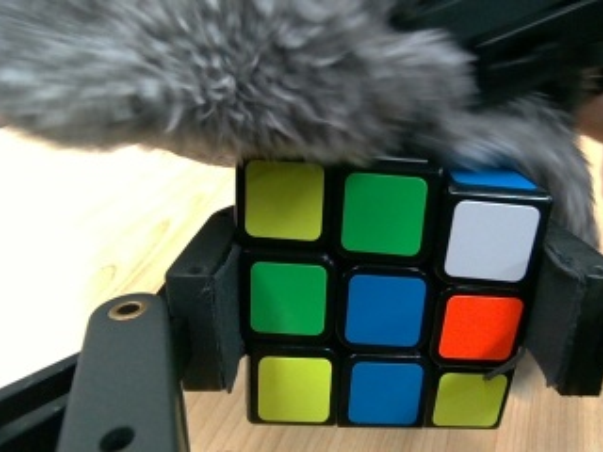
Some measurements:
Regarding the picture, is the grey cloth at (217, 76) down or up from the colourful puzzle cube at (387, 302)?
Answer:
up
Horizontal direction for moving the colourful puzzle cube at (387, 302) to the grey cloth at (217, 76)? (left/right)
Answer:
left
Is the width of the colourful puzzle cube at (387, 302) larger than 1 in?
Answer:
Yes
